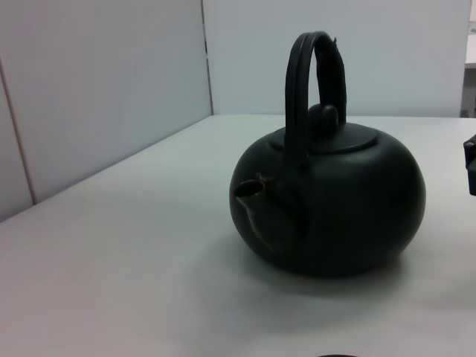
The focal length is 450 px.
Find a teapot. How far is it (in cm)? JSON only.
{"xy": [328, 208], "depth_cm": 26.6}
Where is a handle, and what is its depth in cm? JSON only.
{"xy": [297, 89], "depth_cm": 26.2}
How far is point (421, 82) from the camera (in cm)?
67.4
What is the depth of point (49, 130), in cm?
49.4
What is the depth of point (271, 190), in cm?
24.5
